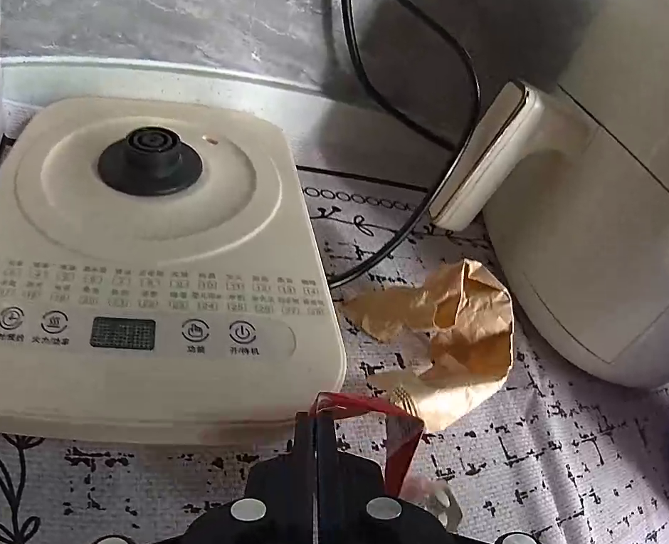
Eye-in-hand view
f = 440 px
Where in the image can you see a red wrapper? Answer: x=398, y=428
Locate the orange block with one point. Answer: This image doesn't seem to have an orange block in it.
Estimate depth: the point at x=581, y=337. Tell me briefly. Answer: 24.2 centimetres or so.
